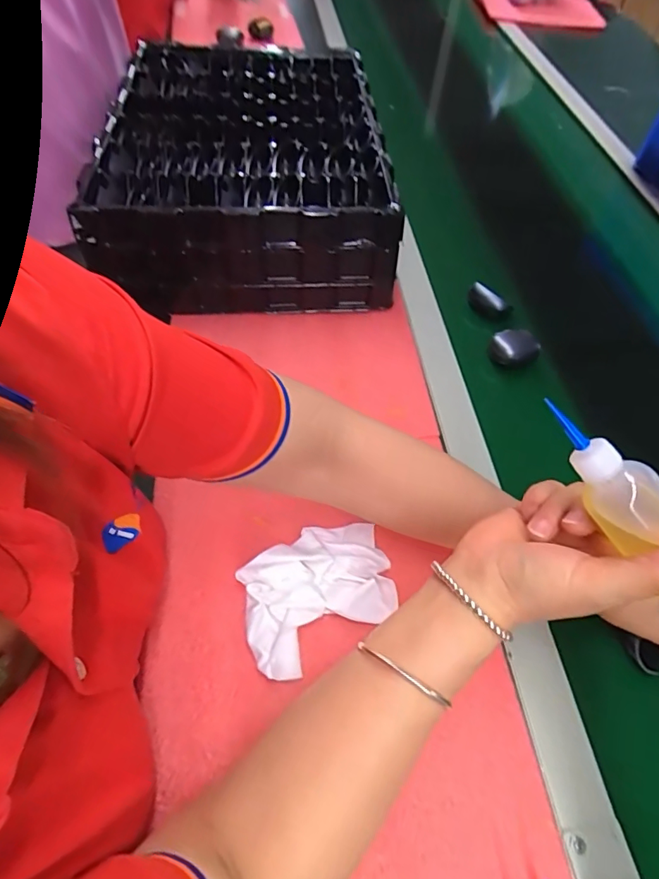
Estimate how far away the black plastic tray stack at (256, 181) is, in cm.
58.9
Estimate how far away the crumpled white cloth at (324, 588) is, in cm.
37.3
